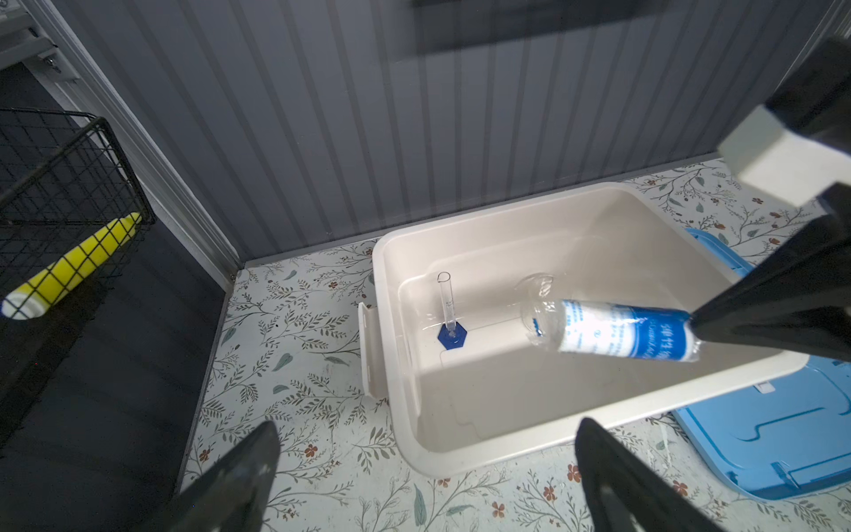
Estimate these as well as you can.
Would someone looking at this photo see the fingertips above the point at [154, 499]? yes
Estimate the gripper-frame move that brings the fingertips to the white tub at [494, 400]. right by 92 mm, down by 229 mm, forward by 210 mm
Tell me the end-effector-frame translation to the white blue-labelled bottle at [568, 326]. right by 95 mm, down by 32 mm, forward by 96 mm
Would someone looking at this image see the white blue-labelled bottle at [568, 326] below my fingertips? no
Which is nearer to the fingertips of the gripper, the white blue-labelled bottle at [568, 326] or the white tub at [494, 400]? the white blue-labelled bottle
